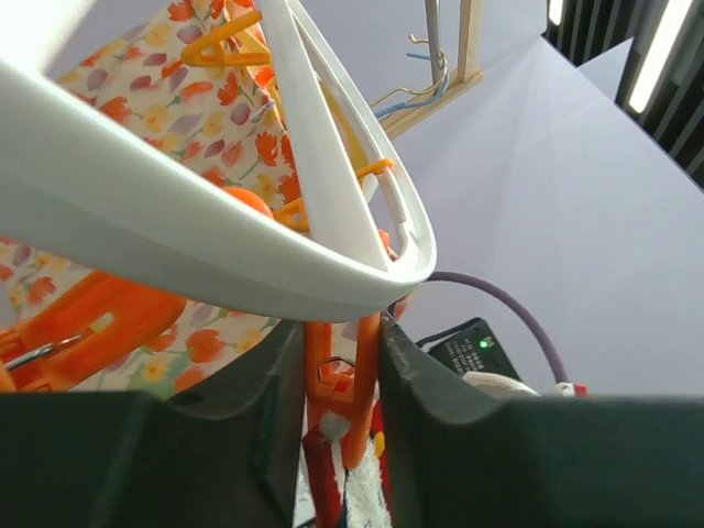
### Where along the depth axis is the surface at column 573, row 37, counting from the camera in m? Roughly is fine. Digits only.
3.08

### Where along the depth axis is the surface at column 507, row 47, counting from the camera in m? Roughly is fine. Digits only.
1.02

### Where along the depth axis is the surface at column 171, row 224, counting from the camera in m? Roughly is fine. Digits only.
0.06

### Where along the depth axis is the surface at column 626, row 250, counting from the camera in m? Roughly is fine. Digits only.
0.81

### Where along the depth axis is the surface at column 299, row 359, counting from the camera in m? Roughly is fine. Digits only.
0.12

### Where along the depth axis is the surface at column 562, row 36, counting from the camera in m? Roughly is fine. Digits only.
3.19

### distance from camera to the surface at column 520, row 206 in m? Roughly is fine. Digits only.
0.92

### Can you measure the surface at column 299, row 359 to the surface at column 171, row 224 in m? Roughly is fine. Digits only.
0.07

